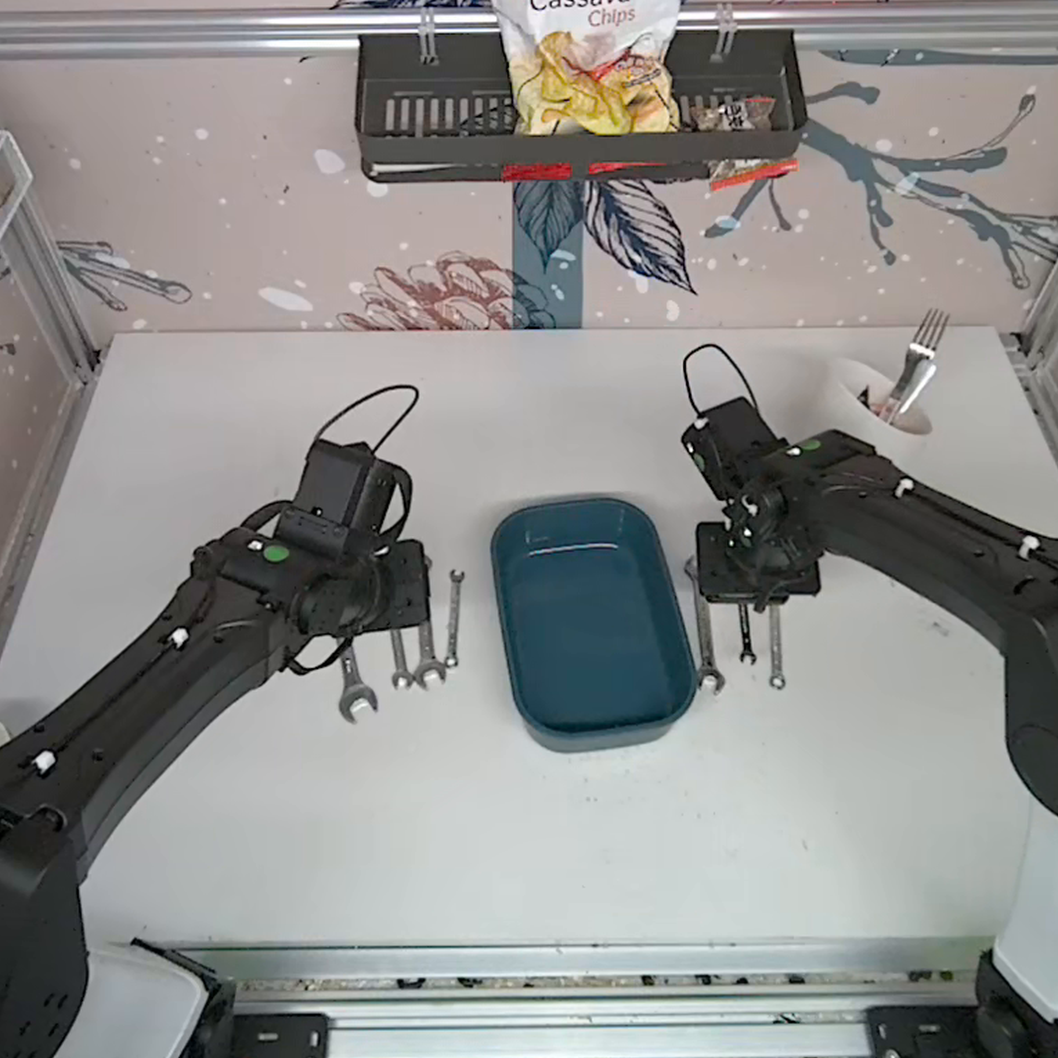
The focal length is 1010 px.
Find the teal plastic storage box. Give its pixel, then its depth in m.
(589, 599), 1.003 m
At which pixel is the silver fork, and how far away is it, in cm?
(923, 351), 105.2 cm
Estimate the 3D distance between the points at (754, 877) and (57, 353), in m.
0.982
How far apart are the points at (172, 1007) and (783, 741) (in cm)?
55.2
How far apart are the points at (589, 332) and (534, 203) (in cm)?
18.5
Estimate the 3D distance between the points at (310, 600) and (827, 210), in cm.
82.5
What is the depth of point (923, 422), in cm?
102.3
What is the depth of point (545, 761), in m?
0.900
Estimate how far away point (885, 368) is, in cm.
105.6
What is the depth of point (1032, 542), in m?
0.554
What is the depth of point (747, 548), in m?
0.797
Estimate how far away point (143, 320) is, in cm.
125.6
